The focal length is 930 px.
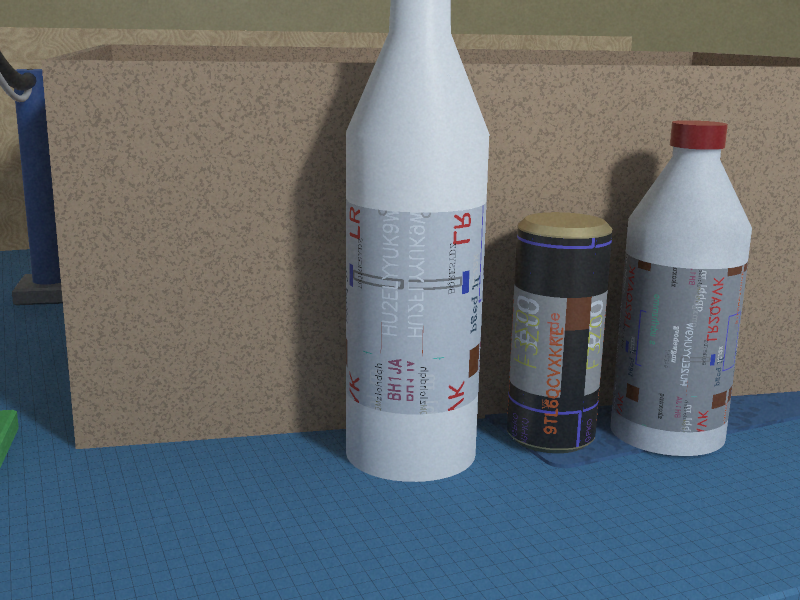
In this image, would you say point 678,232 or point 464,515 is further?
point 678,232

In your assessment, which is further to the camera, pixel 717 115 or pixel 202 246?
pixel 717 115

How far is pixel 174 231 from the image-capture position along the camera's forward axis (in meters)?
0.521

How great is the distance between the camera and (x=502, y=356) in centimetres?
58.7

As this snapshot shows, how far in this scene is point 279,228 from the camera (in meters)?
0.533

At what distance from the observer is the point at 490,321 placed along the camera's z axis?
1.898 ft

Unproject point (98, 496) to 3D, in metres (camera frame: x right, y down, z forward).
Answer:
(-0.159, 0.103, 0.490)

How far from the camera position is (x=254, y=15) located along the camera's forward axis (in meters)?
3.017

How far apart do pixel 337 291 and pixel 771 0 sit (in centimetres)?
349.4

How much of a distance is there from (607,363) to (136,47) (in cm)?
52.9

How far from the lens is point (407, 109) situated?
462mm

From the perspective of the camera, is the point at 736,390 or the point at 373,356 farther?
the point at 736,390

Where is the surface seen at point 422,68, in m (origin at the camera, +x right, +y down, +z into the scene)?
(0.011, -0.115, 0.464)

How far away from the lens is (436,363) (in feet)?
1.621

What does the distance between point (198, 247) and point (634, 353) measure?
258 millimetres

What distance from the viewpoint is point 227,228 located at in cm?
52.7

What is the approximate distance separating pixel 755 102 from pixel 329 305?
292mm
